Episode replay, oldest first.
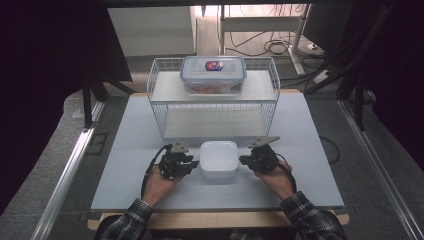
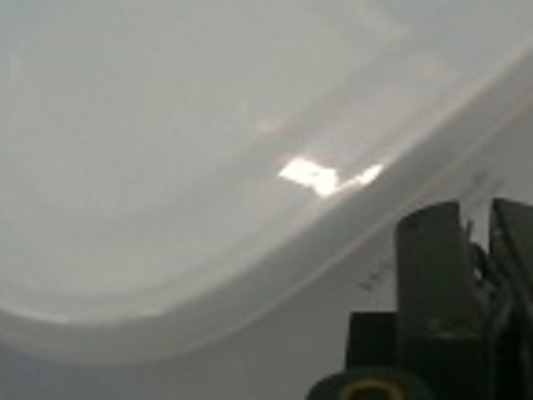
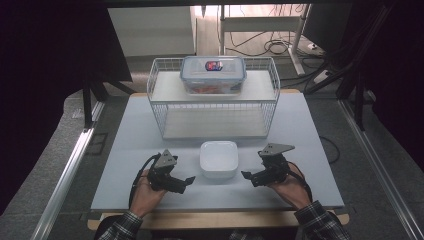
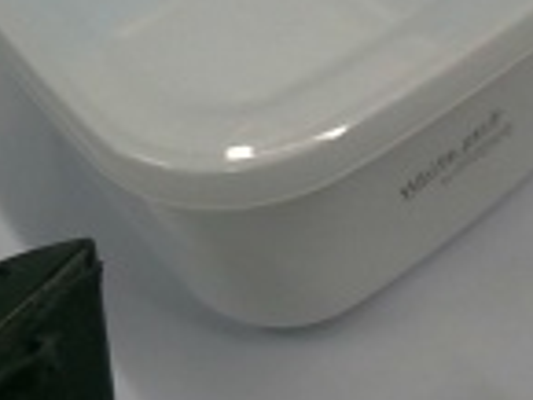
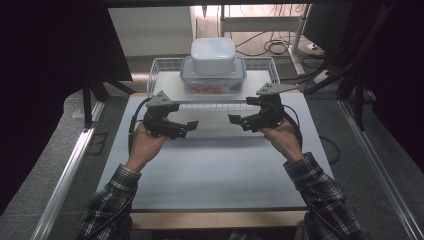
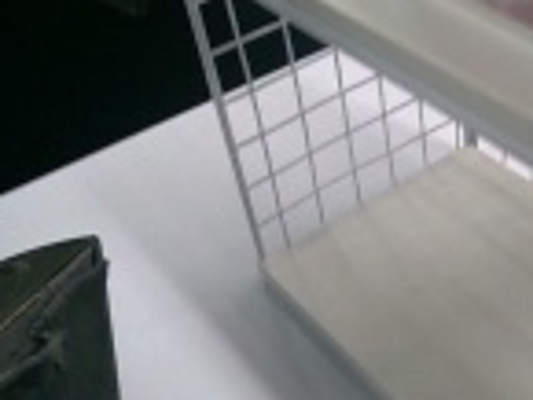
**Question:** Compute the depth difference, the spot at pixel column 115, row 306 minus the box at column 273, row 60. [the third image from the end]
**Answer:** The depth offset of the spot at pixel column 115, row 306 relative to the box at column 273, row 60 is 0.032 m.

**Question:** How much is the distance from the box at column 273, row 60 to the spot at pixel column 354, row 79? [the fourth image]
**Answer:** The segment joining the box at column 273, row 60 and the spot at pixel column 354, row 79 has a length of 0.034 m.

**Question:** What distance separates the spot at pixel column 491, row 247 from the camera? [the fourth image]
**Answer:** The z-distance from the camera to the spot at pixel column 491, row 247 is 0.177 m.

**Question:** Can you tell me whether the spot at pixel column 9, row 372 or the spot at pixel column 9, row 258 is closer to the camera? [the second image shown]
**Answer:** Of the spot at pixel column 9, row 372 and the spot at pixel column 9, row 258, nearest the camera position is the spot at pixel column 9, row 258.

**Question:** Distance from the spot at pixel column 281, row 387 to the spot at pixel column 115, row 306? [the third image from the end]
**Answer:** The distance from the spot at pixel column 115, row 306 to the spot at pixel column 281, row 387 is 0.044 m.

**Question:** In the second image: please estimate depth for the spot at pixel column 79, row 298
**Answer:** From the lens, the spot at pixel column 79, row 298 is about 0.093 m away.

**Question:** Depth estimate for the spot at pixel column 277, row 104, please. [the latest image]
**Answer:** The estimated depth of the spot at pixel column 277, row 104 from the camera is 0.579 m.

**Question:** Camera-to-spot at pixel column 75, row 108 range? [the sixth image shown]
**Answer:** Seen from the camera, the spot at pixel column 75, row 108 lies at a depth of 1.141 m.

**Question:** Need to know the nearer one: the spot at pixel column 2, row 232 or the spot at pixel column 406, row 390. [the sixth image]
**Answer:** For the spot at pixel column 2, row 232 versus the spot at pixel column 406, row 390, closer to the camera is the spot at pixel column 406, row 390.

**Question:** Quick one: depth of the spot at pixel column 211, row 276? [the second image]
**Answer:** As far as I can tell, the spot at pixel column 211, row 276 is 0.092 m from the camera.

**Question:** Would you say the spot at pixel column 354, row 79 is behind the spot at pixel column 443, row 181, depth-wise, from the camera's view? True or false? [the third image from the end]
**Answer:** False.

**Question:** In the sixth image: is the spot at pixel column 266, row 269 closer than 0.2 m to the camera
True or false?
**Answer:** False.

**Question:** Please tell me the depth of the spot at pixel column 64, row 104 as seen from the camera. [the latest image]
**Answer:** The distance between the camera and the spot at pixel column 64, row 104 comes out to 1.139 m.

